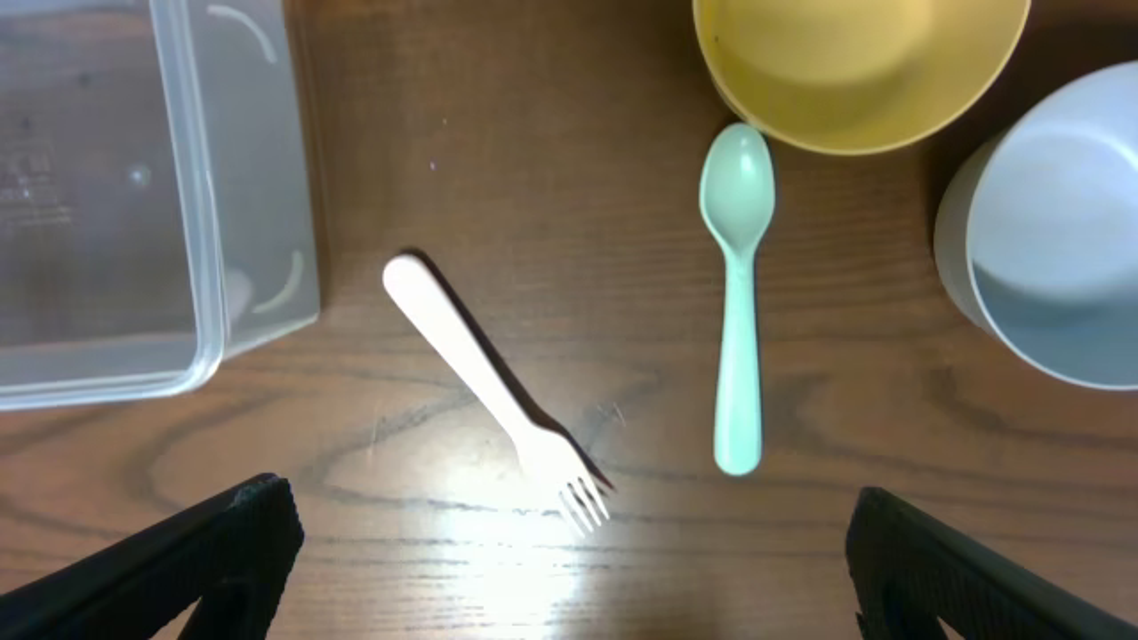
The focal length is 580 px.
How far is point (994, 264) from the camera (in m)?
0.26
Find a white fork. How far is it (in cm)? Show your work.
Pixel: (489, 381)
Edges: (396, 258), (598, 524)
Span in pixels = sqrt((598 - 396)**2 + (524 - 258)**2) = 334 px
Real span ~ 16.4 cm
Distance = focal length * real span / span in pixels = 580 * 16.4 / 334 = 28.5 cm
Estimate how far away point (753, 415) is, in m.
0.27
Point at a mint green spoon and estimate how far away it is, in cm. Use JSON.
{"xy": [738, 294], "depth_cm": 26.3}
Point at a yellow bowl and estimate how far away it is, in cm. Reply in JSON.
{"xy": [854, 63], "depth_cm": 25.2}
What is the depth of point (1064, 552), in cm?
27.3
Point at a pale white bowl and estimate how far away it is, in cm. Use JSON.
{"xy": [1049, 233], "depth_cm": 25.5}
